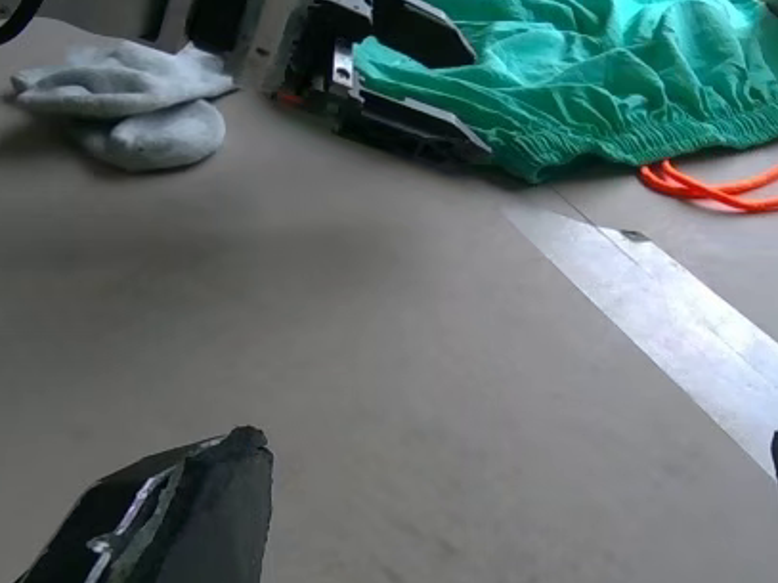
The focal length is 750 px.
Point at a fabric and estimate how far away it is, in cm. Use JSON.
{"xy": [127, 102], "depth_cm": 40.6}
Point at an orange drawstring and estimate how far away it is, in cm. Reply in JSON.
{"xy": [671, 180], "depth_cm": 40.2}
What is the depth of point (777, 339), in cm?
29.7
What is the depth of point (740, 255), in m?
0.35
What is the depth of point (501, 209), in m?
0.36
